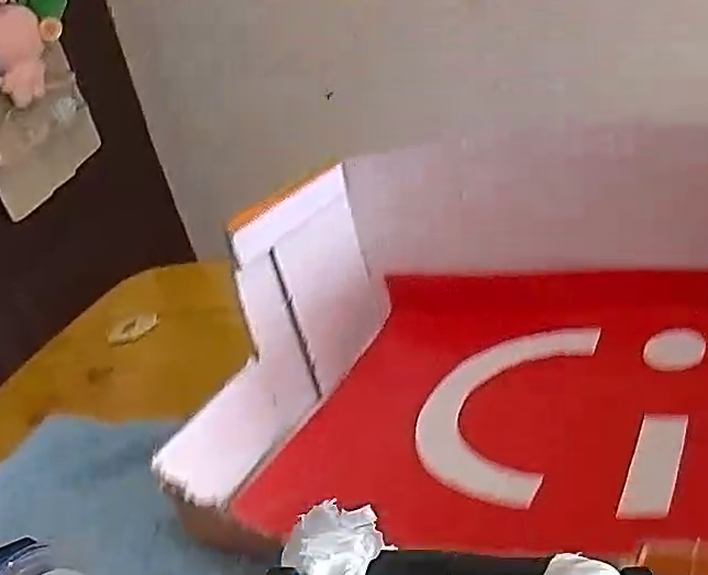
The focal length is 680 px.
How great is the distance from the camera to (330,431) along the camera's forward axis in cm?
34.3

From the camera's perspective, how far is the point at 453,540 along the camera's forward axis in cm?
24.5

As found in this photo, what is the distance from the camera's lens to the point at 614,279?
35.5 cm

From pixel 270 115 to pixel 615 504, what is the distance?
1.462 m

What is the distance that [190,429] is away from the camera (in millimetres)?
299

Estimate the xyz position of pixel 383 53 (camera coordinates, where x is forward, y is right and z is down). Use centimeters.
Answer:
(139.0, 4.9, -50.1)

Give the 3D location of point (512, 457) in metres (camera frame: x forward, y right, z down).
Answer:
(0.282, 0.069, 0.073)

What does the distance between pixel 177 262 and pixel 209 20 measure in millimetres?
652

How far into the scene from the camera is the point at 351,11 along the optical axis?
137.2 cm

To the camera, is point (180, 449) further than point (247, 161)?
No

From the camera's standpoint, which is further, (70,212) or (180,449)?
(70,212)

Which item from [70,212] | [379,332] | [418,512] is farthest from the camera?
[70,212]

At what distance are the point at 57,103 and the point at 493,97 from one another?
0.959 m

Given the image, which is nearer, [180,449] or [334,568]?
[334,568]

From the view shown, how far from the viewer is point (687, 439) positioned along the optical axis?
0.257 m

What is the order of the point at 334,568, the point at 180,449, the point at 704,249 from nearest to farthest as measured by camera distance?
the point at 334,568
the point at 180,449
the point at 704,249

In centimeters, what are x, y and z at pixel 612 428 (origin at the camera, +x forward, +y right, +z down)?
(28.0, 11.4, 6.1)

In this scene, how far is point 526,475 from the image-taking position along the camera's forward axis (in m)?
0.269

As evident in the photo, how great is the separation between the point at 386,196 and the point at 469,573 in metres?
0.320

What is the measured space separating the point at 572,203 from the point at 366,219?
0.126m

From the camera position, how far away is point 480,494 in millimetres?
265

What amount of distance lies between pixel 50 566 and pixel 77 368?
0.395m

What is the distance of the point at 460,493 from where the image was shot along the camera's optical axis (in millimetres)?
271
